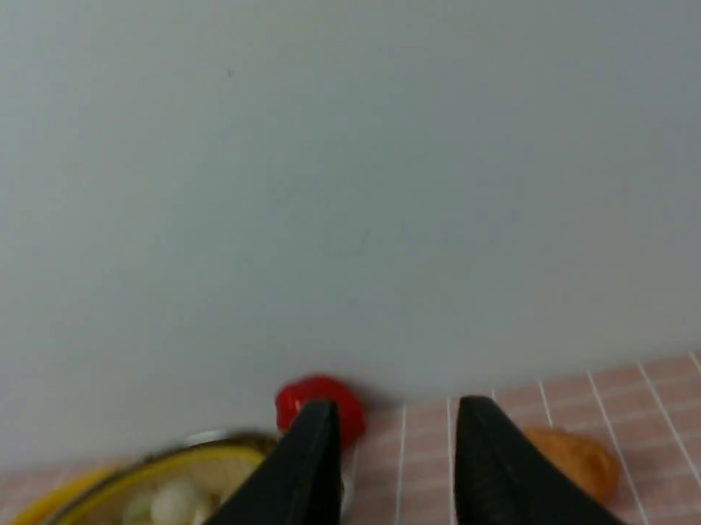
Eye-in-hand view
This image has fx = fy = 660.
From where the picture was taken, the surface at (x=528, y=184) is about 524 mm away.
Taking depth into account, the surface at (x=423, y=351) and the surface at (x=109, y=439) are 355 mm apart.
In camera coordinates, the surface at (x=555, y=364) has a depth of 606 mm.
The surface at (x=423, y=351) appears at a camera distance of 614 mm.
